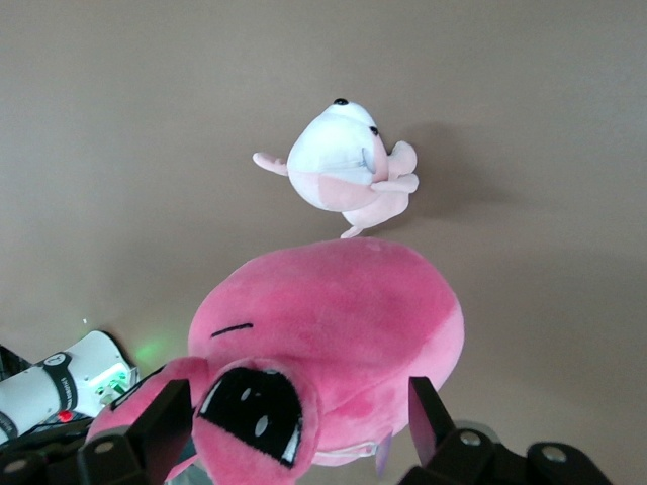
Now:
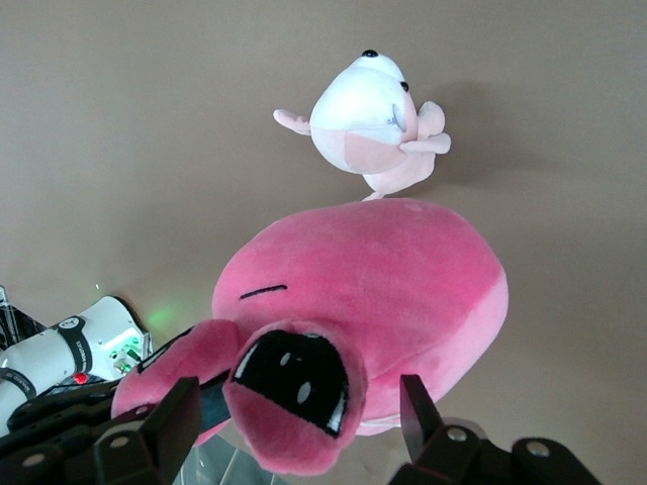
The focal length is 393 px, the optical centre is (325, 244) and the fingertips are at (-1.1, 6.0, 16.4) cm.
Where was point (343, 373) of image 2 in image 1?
[298, 406]
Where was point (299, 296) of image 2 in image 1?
[263, 334]
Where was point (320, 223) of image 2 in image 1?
[287, 264]
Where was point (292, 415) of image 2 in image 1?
[249, 447]
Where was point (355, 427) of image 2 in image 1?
[310, 458]
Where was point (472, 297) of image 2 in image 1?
[425, 331]
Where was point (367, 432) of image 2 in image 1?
[332, 462]
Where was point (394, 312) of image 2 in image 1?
[350, 348]
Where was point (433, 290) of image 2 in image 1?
[387, 326]
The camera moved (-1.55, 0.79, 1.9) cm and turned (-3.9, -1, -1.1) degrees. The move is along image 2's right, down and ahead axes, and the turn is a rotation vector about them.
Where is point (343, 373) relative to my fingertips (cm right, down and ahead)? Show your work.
In image 1: (298, 406)
Lens distortion: small
Without the rotation = (298, 406) rotated by (3.9, 1, 1.1) degrees = (303, 375)
Disparity in x = 303 - 343 = -40 px
Pixels from centre = 303 - 325 = -22 px
Depth = (focal length * move right - pixels from centre * move ahead) / disparity = (393 * (-1.55) - (-22) * 1.9) / (-40) = (-609.15 - (-41.8)) / (-40) = -567.35 / (-40) = 14.2 cm
Right of the camera = (x - centre x) * depth / focal length = (343 - 325) * 14.2 / 393 = 0.7 cm
Down from the camera = (y - centre y) * depth / focal length = (373 - 244) * 14.2 / 393 = 4.7 cm
Offset = (right, down, depth) - fingertips = (0.7, 4.7, 14.2) - (-1.1, 6.0, 16.4) = (1.8, -1.3, -2.2) cm
Would closing now pinch that exact spot? maybe
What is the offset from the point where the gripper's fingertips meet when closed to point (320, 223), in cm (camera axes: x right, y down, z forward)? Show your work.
In image 1: (287, 264)
Lens distortion: small
Without the rotation = (287, 264) rotated by (3.9, 1, 1.1) degrees = (294, 237)
Disparity in x = 294 - 320 = -26 px
Pixels from centre = 294 - 325 = -31 px
Depth = (focal length * move right - pixels from centre * move ahead) / disparity = (393 * (-1.55) - (-31) * 1.9) / (-26) = (-609.15 - (-58.9)) / (-26) = -550.25 / (-26) = 21.2 cm
Right of the camera = (x - centre x) * depth / focal length = (320 - 325) * 21.2 / 393 = -0.3 cm
Down from the camera = (y - centre y) * depth / focal length = (223 - 244) * 21.2 / 393 = -1.1 cm
Offset = (right, down, depth) - fingertips = (-0.3, -1.1, 21.2) - (-1.1, 6.0, 16.4) = (0.8, -7.1, 4.8) cm
Would closing now pinch that exact spot? no
